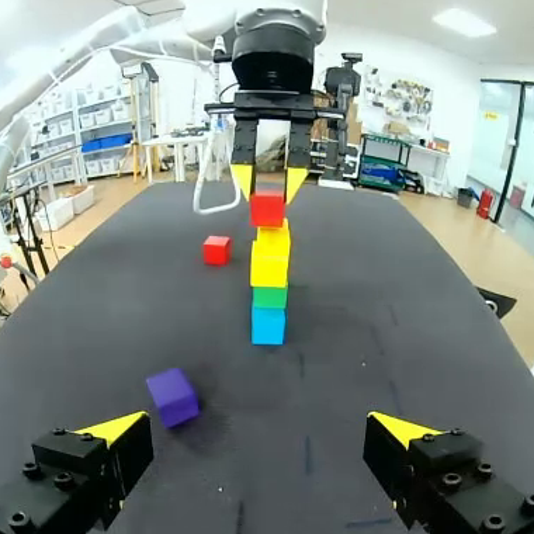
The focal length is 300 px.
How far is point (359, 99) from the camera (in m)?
3.13
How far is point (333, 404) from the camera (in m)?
0.23
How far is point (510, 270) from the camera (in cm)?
204.0
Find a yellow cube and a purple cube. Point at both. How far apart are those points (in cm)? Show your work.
Yellow cube: at (267, 267), depth ≈ 24.4 cm
Purple cube: at (173, 396), depth ≈ 19.5 cm
Gap across the image ≈ 11.6 cm
Depth gap = 24.4 - 19.5 = 4.9 cm
Straight-line distance = √(gap across the image² + depth gap²) = √(11.6² + 4.9²) = 12.6 cm
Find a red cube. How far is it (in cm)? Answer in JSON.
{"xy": [267, 203], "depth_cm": 25.7}
